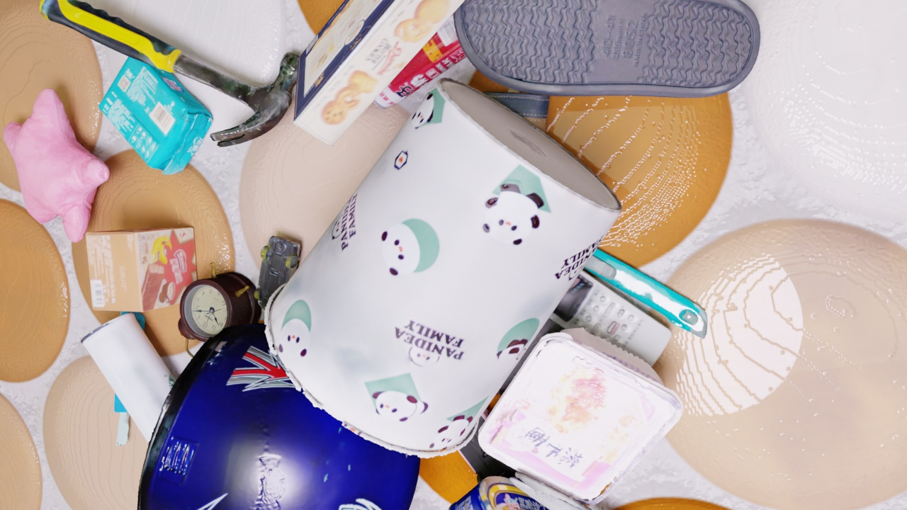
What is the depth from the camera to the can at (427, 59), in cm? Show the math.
Edge pixels: (453, 20), (376, 104)
Actual size parallel to the image plane ≈ 11.5 cm
Size in pixels = √((453 − 376)² + (104 − 20)²) = 114 px
Focal length ≈ 650 px
Distance = focal length × actual size ÷ size in pixels = 650 × 11.5 ÷ 114 = 65.6 cm
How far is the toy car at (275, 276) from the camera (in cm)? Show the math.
Edge pixels: (275, 236), (263, 308)
Actual size parallel to the image plane ≈ 8.6 cm
Size in pixels = √((275 − 263)² + (308 − 236)²) = 73 px
Distance = focal length × actual size ÷ size in pixels = 650 × 8.6 ÷ 73 = 76.6 cm
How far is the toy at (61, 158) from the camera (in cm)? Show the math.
Edge pixels: (7, 123), (85, 234)
Actual size parallel to the image plane ≈ 17.4 cm
Size in pixels = √((85 − 7)² + (234 − 123)²) = 136 px
Distance = focal length × actual size ÷ size in pixels = 650 × 17.4 ÷ 136 = 83.2 cm
